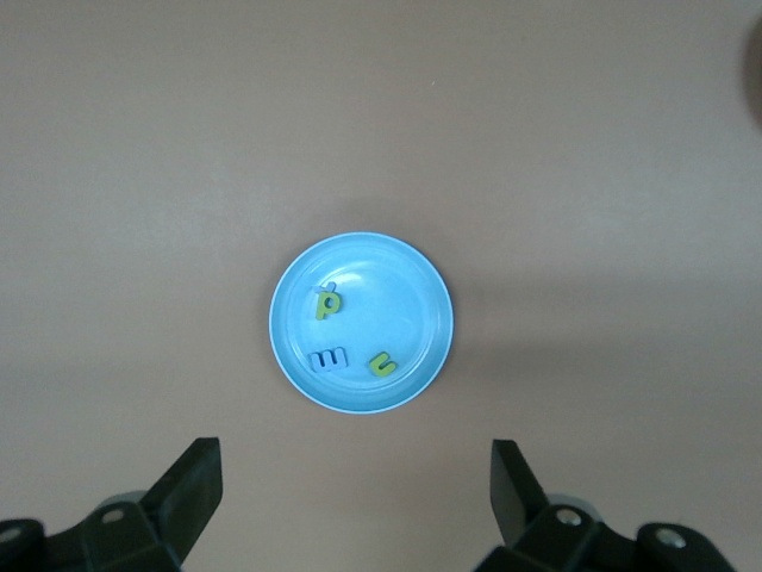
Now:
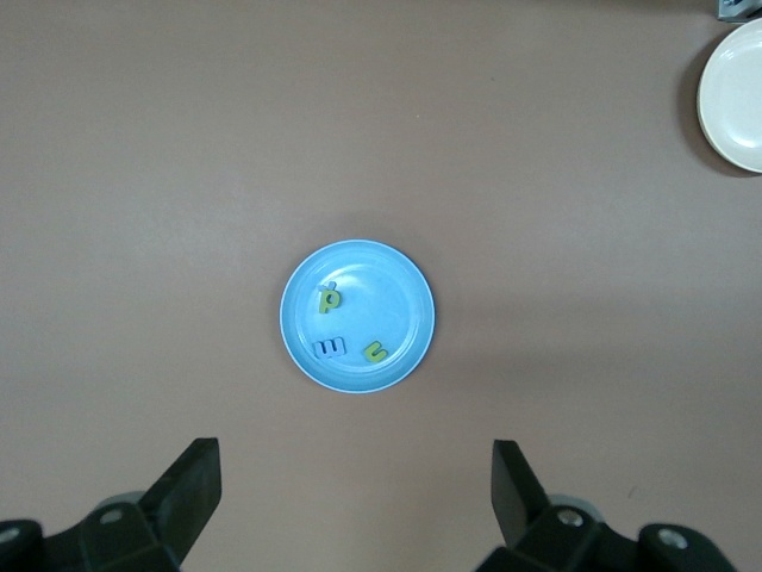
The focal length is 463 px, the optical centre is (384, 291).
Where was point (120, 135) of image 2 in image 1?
[74, 106]
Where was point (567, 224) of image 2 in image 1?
[609, 213]
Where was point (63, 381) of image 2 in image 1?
[14, 401]
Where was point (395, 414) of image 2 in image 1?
[406, 435]
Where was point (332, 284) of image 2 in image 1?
[331, 285]
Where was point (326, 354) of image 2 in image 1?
[325, 367]
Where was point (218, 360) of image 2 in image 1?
[197, 374]
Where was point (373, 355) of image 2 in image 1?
[380, 368]
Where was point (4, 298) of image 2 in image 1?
out of view
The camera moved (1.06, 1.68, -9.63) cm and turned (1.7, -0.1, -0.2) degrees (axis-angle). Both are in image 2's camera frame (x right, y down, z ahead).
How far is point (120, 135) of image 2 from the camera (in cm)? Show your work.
In image 1: (74, 106)
Lens distortion: small
Without the rotation = (74, 106) rotated by (-1.7, 0.1, 0.2) degrees = (79, 121)
Shift in x = 79 − 120 = -41 px
Pixels from centre = 79 − 384 = -305 px
Depth = (focal length × move right − pixels from centre × move ahead) ÷ shift = (463 × 1.06 − (-305) × (-9.63)) ÷ (-41) = (490.78 − 2937.15) ÷ (-41) = -2446.37 ÷ (-41) = 59.7 cm
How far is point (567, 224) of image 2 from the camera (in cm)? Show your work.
In image 1: (609, 213)
Lens distortion: small
Without the rotation = (609, 213) rotated by (-1.7, 0.1, 0.2) degrees = (609, 228)
Shift in x = 609 − 567 = 42 px
Pixels from centre = 609 − 384 = 225 px
Depth = (focal length × move right − pixels from centre × move ahead) ÷ shift = (463 × 1.06 − 225 × (-9.63)) ÷ 42 = (490.78 − (-2166.75)) ÷ 42 = 2657.53 ÷ 42 = 63.3 cm
